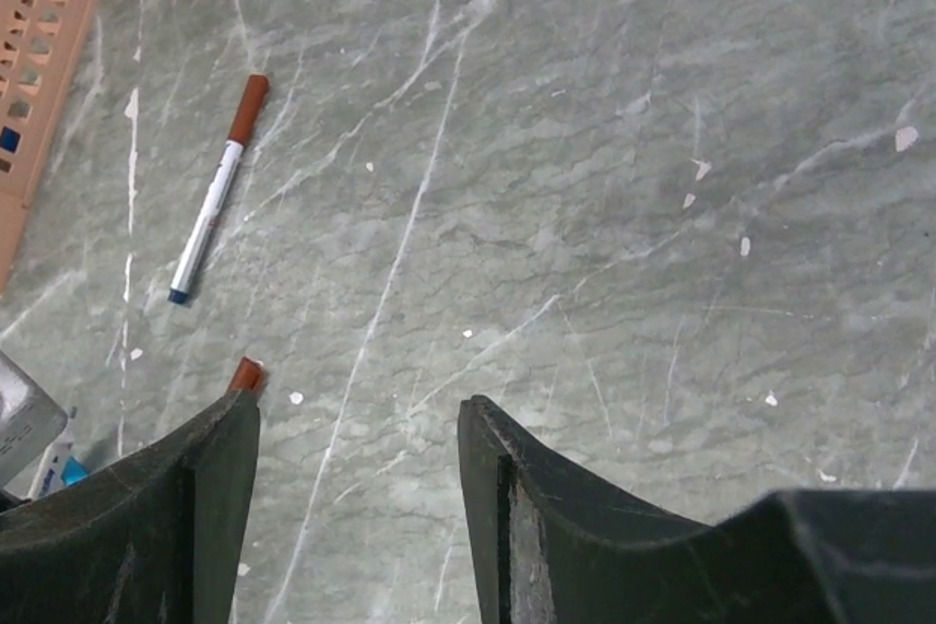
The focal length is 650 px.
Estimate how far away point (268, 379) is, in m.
0.357
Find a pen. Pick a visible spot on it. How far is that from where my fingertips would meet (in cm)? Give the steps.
Where the fingertips would meet: pixel (357, 411), depth ~ 14.9 cm
Pen: pixel (257, 84), depth ~ 38.0 cm
Ahead = object depth - fingertip depth = 38.0 - 14.9 = 23.1 cm
Right of the fingertips ~ -6.7 cm
Down from the fingertips ~ -16.1 cm
Straight-line distance = sqrt(ahead**2 + right**2 + down**2) = sqrt(23.1**2 + (-6.7)**2 + (-16.1)**2) = 28.9 cm
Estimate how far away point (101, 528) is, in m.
0.074
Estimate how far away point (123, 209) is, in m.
0.413
